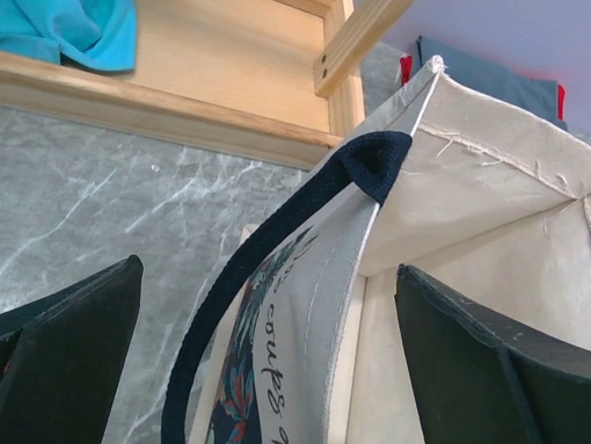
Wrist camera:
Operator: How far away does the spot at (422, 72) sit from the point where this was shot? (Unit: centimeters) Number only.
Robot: 22.2
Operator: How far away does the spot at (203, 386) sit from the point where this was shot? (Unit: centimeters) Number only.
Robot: 35.9
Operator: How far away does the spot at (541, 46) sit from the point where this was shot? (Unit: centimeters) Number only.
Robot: 62.7
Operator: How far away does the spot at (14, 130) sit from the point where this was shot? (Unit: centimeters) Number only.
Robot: 36.1
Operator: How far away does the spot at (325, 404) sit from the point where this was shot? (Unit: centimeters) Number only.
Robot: 13.6
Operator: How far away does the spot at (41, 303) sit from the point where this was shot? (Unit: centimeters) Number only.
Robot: 10.4
